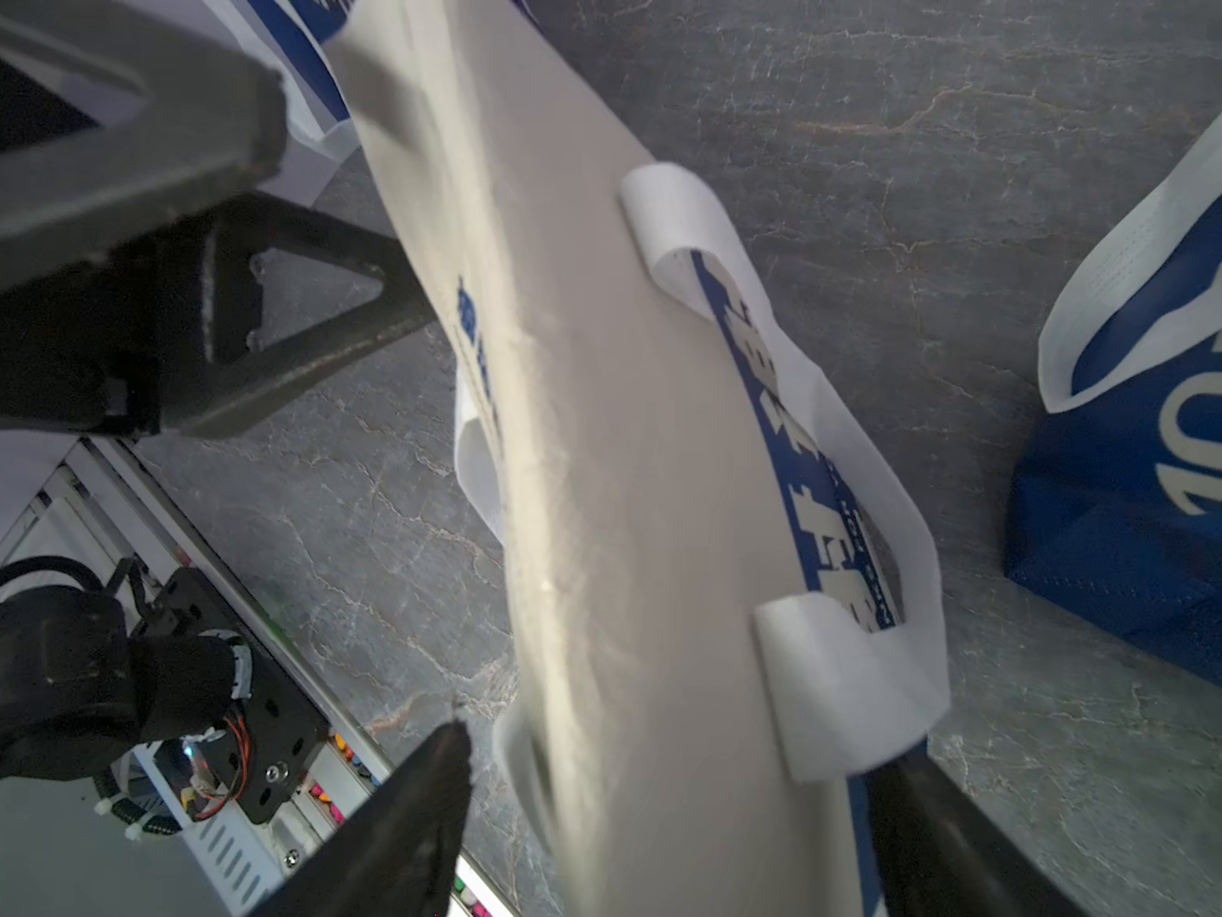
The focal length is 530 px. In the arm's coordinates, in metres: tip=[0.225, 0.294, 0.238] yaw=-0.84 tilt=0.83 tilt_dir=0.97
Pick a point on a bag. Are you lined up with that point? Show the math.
Bag: pixel (1210, 519)
Going straight down, the gripper lands at: (665, 759)
Error right in the picture ≈ 0.144 m
Error up in the picture ≈ 0.052 m
Picture right, in the arm's axes = (cos(yaw), sin(yaw)) = (cos(-0.84), sin(-0.84)) = (0.667, -0.745)
Picture up, in the arm's axes = (-sin(yaw), cos(yaw)) = (0.745, 0.667)
Move = error right × picture right + error up × picture up = 0.144 × (0.667, -0.745) + 0.052 × (0.745, 0.667) = (0.135, -0.073) m
Target = tip + move = (0.225, 0.294) + (0.135, -0.073) = (0.360, 0.221) m
Distance to move = √(0.135² + (-0.073)²) = 0.153 m
Lined up (within 0.02 m)? 0.153 ≥ 0.02, so no
